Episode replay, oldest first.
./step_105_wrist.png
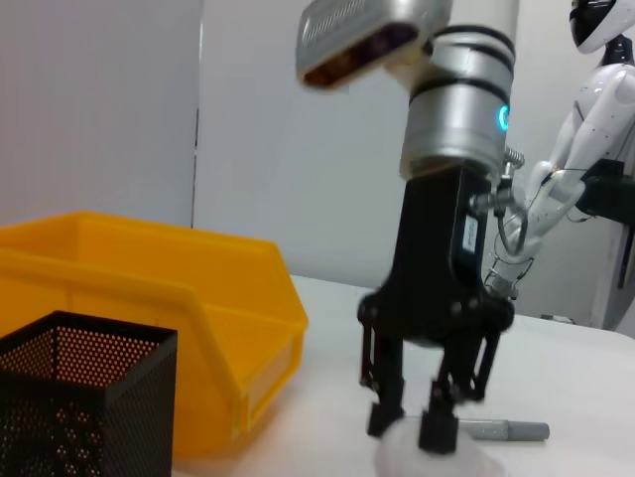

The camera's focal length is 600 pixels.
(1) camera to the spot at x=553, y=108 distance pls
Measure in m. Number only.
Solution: 2.36
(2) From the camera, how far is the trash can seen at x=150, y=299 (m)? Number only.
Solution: 0.37
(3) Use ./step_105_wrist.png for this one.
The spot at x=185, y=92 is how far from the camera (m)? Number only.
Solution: 0.83
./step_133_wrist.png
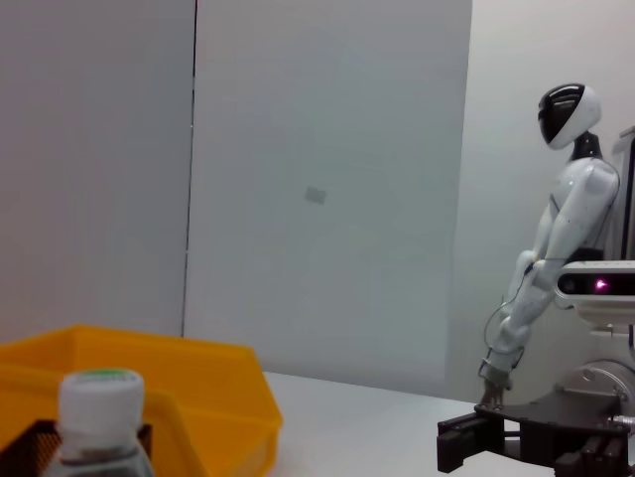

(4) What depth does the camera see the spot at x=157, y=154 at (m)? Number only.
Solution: 0.84
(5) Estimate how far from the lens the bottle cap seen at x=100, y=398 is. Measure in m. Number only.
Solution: 0.23
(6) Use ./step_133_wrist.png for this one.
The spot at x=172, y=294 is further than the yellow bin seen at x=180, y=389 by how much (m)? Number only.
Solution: 0.36
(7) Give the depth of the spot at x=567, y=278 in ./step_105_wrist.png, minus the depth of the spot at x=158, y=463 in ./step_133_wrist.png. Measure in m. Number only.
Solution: 2.03
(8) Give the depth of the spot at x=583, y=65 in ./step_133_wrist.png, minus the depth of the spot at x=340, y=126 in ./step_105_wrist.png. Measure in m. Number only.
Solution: 1.57
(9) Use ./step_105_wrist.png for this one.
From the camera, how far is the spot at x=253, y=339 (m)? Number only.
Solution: 0.49
